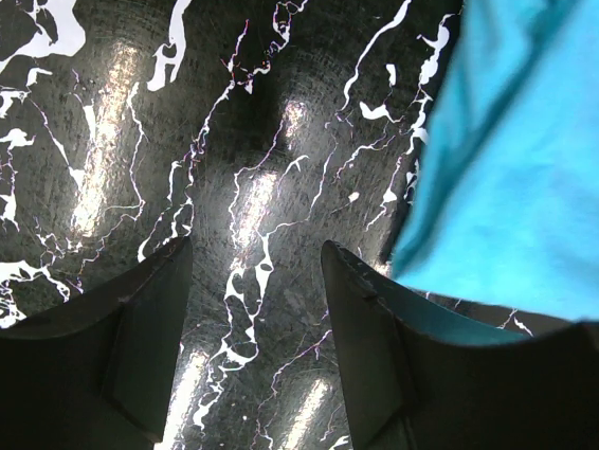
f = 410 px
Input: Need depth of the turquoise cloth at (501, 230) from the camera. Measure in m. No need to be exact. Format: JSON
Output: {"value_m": 0.22}
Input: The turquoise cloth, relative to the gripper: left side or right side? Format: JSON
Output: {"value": "right"}
